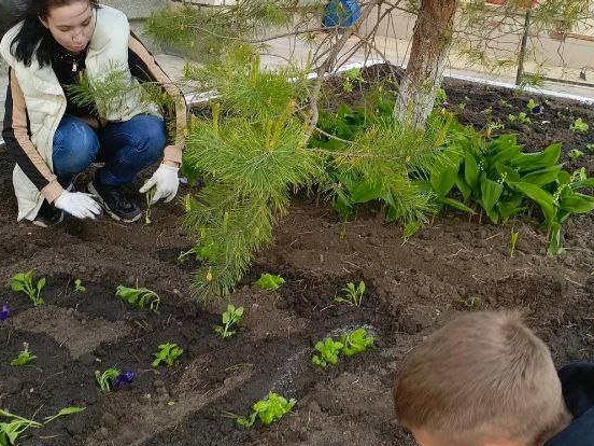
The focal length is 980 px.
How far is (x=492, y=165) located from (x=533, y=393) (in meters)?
2.56

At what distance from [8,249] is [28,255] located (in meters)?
0.08

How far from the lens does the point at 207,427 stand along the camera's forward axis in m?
2.37

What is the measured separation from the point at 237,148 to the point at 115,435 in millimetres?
751

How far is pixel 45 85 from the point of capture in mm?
3298

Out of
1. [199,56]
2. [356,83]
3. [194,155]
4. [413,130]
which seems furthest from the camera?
[356,83]

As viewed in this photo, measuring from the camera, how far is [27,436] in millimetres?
2285

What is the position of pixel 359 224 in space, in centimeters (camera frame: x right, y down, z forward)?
(24, 1, 366)

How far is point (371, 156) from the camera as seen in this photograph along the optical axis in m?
2.73

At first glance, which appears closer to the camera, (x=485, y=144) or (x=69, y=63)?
(x=69, y=63)

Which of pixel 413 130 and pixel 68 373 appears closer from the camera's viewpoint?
pixel 68 373

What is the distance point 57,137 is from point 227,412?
4.80ft

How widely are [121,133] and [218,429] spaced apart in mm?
1594

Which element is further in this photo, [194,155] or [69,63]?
[69,63]

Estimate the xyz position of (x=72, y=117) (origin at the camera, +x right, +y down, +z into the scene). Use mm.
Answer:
(-811, -380, 3556)

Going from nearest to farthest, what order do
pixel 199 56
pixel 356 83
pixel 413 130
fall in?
pixel 413 130
pixel 199 56
pixel 356 83

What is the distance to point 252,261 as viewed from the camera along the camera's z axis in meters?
3.19

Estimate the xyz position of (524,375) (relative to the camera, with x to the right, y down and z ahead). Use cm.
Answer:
(31, 21, 135)

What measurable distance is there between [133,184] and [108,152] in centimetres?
21

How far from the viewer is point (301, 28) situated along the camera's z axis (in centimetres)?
362

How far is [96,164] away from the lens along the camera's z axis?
378cm

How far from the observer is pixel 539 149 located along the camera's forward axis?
201 inches

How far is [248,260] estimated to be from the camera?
2735 millimetres
